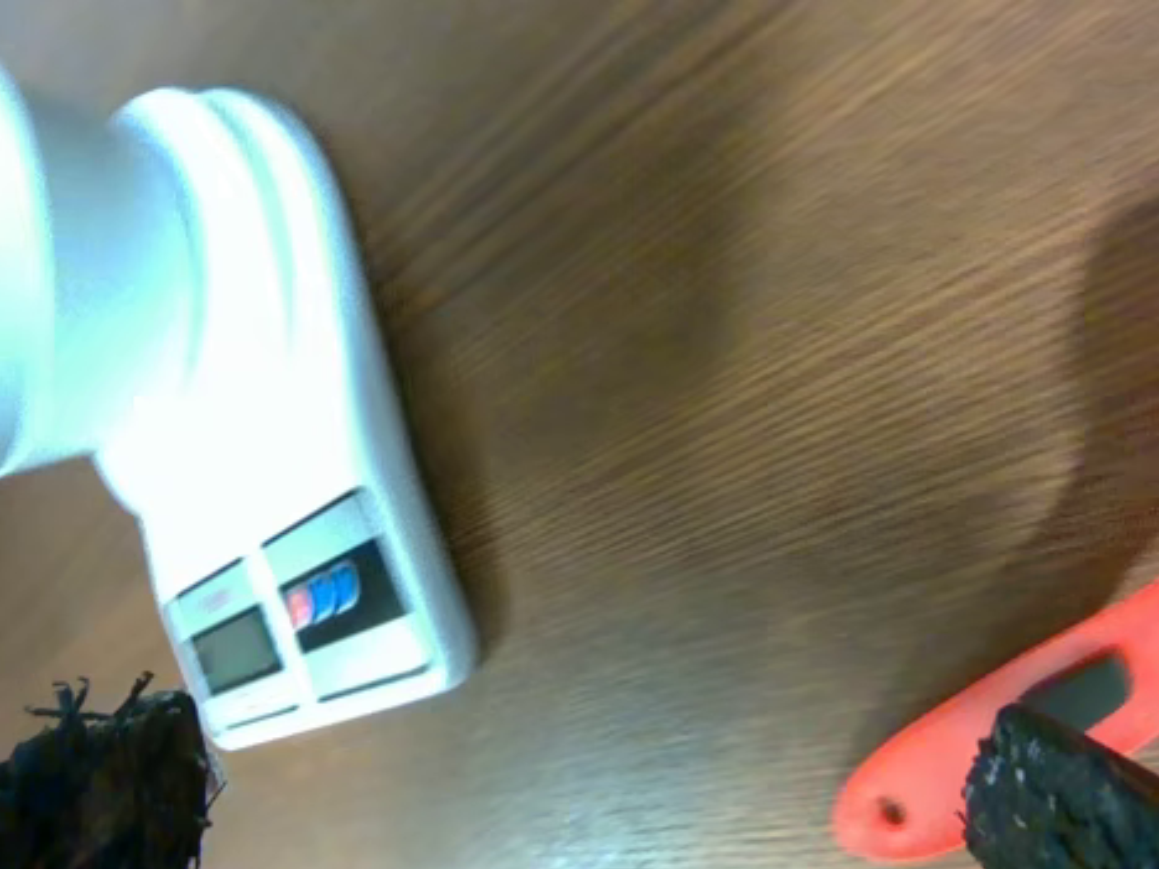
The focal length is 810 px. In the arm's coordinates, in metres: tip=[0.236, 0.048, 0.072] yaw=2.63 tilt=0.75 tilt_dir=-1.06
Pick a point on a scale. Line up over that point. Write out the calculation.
Scale: pixel (199, 375)
Going straight down, the gripper lands at: (866, 600)
Offset right in the image ≈ -0.194 m
Offset up in the image ≈ 0.046 m
Image right, in the arm's axes = (cos(yaw), sin(yaw)) = (cos(2.63), sin(2.63)) = (-0.872, 0.490)
Image up, in the arm's axes = (-sin(yaw), cos(yaw)) = (-0.490, -0.872)
Move = offset right × image right + offset up × image up = -0.194 × (-0.872, 0.490) + 0.046 × (-0.490, -0.872) = (0.147, -0.135) m
Target = tip + move = (0.236, 0.048) + (0.147, -0.135) = (0.383, -0.087) m
Distance to move = √(0.147² + (-0.135)²) = 0.200 m
Lined up before moving (within 0.02 m)? 0.200 ≥ 0.02, so no
